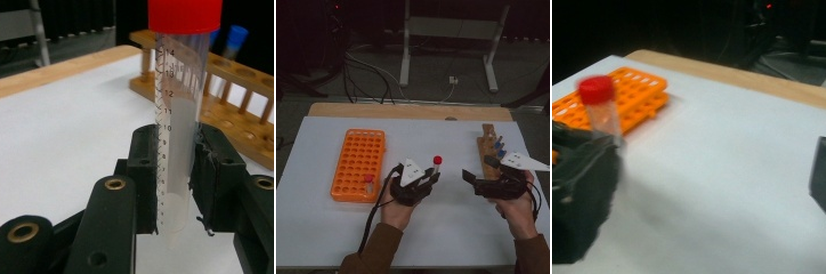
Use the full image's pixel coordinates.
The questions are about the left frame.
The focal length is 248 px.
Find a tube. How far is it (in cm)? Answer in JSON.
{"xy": [178, 137], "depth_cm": 8.1}
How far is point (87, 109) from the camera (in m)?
0.341
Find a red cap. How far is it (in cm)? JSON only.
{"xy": [185, 14], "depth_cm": 6.2}
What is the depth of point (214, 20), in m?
0.063
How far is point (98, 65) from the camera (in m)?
0.491
